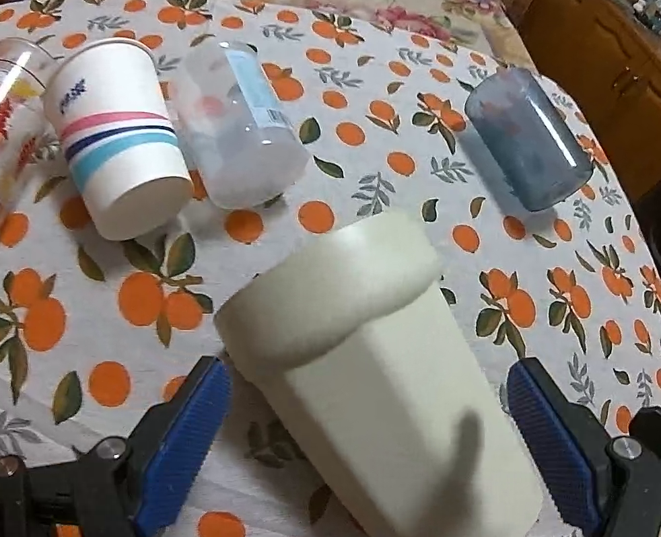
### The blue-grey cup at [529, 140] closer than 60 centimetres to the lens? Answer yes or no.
yes

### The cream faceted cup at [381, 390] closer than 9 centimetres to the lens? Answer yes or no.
no

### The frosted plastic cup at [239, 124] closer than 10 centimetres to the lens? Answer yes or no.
no

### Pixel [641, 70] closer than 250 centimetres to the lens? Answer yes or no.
yes

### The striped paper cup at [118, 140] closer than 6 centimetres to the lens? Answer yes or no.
no

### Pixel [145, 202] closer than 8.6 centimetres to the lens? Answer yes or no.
no

